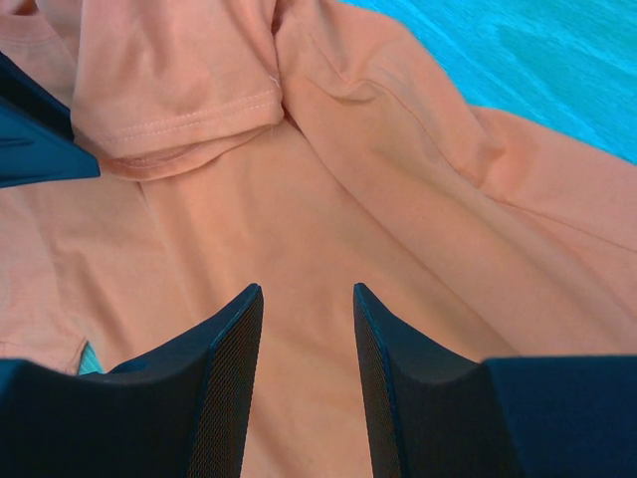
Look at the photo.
<question>Estimate the true distance between the surface at (568, 222) and the surface at (265, 405).</question>
<answer>0.210 meters.</answer>
<question>Give the depth of the surface at (264, 279) relative to the camera.</question>
<answer>0.254 meters.</answer>
<question>the depth at the surface at (265, 405)?</question>
<answer>0.257 meters.</answer>
<question>So how much further back is the surface at (589, 299) than the surface at (417, 356), then?</question>
<answer>0.112 meters.</answer>
<question>depth check: the surface at (254, 188) beyond the surface at (568, 222)?</question>
<answer>Yes.</answer>
